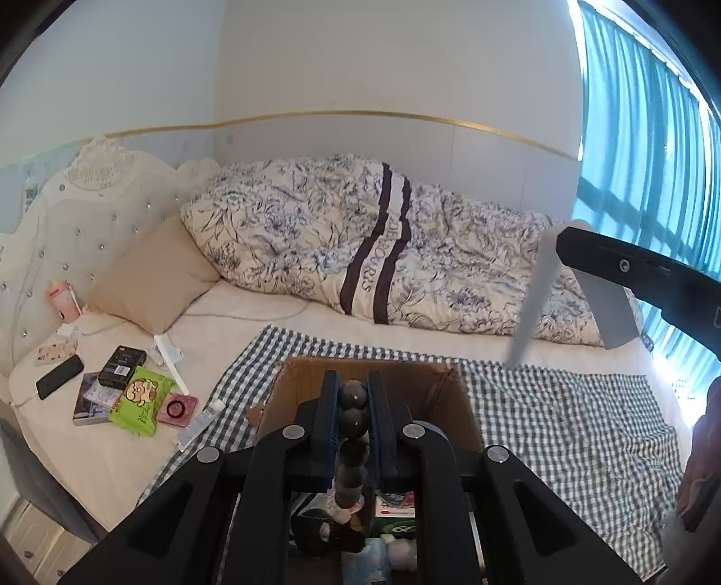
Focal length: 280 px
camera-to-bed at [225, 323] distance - 25.1 inches
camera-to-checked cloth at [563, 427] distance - 15.0 inches
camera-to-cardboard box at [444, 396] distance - 13.5 inches
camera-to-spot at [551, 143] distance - 36.4 inches
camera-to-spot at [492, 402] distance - 17.9 inches
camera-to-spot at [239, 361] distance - 20.1 inches
